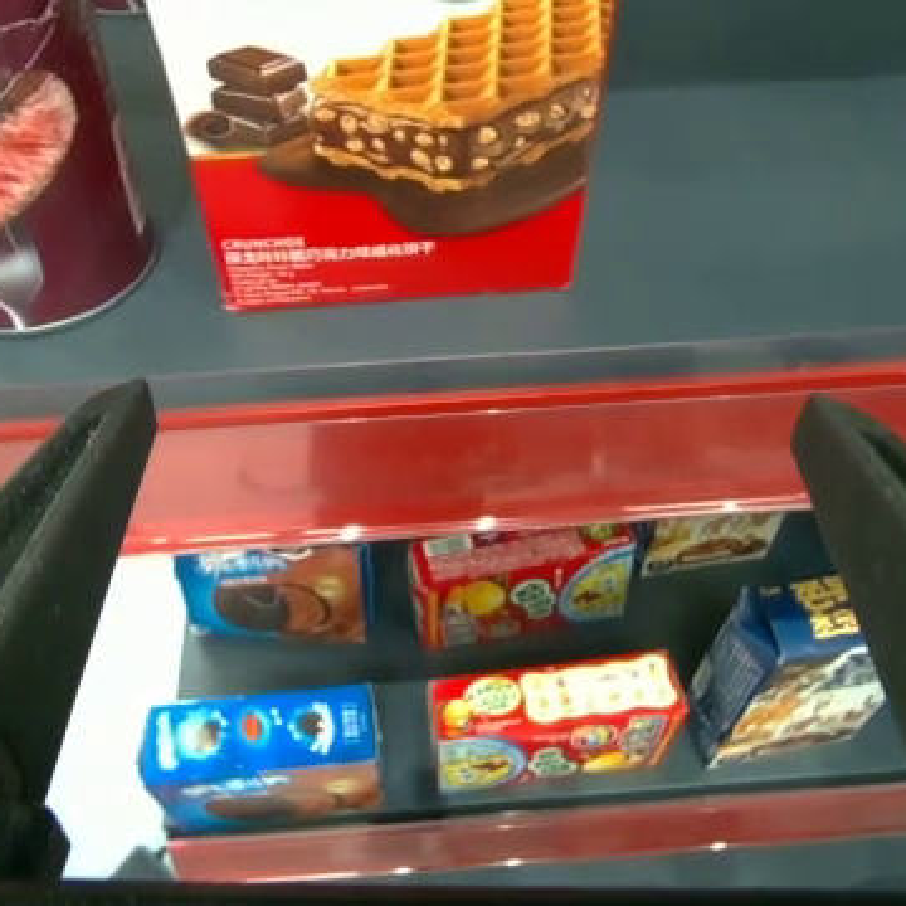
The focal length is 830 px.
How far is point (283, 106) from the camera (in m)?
0.18
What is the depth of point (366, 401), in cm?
20.7
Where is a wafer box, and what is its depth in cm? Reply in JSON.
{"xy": [388, 117], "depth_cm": 18.3}
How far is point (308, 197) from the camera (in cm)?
19.8
